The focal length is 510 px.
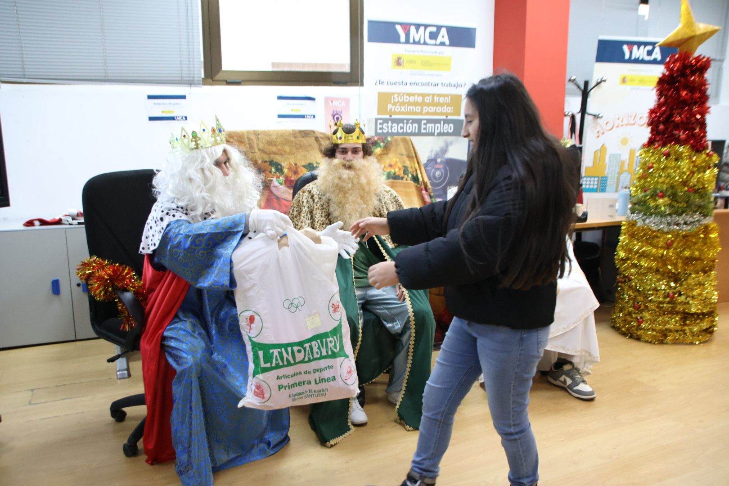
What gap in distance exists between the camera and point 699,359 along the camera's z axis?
3127mm

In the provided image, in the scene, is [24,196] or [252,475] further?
[24,196]

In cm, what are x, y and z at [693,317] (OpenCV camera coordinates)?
(216, 49, 335)

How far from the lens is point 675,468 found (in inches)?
80.3

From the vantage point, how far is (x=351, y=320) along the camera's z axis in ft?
7.72

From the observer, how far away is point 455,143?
426 centimetres

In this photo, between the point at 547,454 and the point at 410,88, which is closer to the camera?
the point at 547,454

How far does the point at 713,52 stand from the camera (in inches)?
211

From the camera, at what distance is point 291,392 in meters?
1.85

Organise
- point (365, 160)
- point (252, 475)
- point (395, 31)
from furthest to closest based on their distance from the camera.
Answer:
point (395, 31)
point (365, 160)
point (252, 475)

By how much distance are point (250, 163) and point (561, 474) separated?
2537 mm

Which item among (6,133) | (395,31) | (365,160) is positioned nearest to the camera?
(365,160)

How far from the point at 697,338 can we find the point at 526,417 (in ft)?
8.26

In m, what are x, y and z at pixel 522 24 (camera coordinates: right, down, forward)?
(1.23, -1.70, 3.96)

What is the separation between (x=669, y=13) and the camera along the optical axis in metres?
4.93

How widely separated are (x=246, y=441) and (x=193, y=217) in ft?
3.10

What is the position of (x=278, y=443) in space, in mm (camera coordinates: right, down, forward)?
(-371, 869, 2205)

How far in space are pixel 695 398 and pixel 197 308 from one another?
2.51 m

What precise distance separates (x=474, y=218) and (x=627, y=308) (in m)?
2.72

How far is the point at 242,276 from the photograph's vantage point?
1828 mm

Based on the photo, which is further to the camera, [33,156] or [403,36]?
[403,36]

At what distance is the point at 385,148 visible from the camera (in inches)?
146

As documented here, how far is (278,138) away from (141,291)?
169 cm
